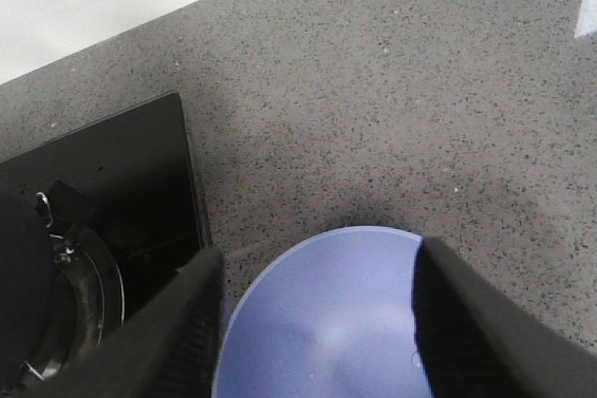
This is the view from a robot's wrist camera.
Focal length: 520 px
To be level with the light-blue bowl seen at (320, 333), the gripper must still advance 16.0cm.
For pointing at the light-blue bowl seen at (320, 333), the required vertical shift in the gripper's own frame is down.
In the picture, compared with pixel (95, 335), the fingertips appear higher.
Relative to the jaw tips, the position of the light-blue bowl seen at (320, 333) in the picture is lower.
